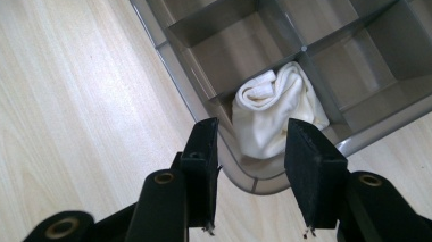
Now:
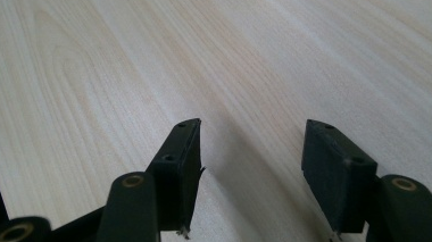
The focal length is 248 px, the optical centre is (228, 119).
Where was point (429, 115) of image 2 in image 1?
out of view
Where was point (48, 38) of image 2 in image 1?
[35, 199]
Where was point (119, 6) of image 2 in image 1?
[93, 193]
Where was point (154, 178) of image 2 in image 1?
on the gripper
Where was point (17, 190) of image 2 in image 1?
out of view
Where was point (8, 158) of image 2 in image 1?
out of view
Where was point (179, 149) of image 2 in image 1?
on the gripper
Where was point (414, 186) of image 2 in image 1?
on the gripper
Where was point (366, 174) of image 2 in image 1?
on the gripper
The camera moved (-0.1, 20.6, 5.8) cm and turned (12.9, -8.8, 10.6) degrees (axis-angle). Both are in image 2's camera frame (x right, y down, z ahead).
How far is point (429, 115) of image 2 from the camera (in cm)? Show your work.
Same point in image 1: out of view, so can't triangulate
Depth ≈ 10.3 cm
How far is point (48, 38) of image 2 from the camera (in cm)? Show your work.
Same point in image 1: (35, 199)
Lens distortion: small
With the camera's turn undone = (35, 199) rotated by (-12.9, 8.8, -10.6) degrees = (95, 287)
Disparity in y = 287 − 38 = 249 px
Pixels from centre = 287 − 119 = 168 px
Depth = (focal length × move down − pixels from centre × move ahead) ÷ disparity = (248 × 20.6 − 168 × 5.8) ÷ 249 = (5108.8 − 974.4) ÷ 249 = 4134.4 ÷ 249 = 16.6 cm
